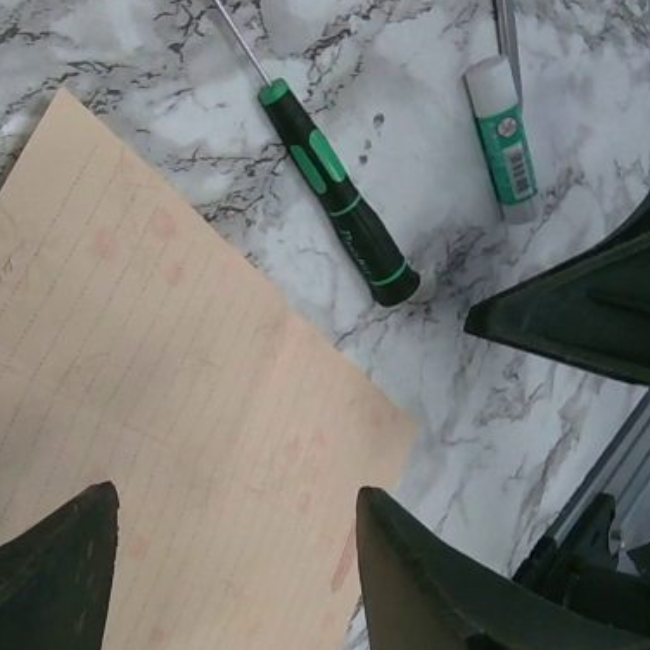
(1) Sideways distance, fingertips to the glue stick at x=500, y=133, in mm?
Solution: 120 mm right
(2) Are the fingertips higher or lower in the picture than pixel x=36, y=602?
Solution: higher
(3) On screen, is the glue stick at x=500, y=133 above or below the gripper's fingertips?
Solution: above
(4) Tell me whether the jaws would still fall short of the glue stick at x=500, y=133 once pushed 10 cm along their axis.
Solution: yes
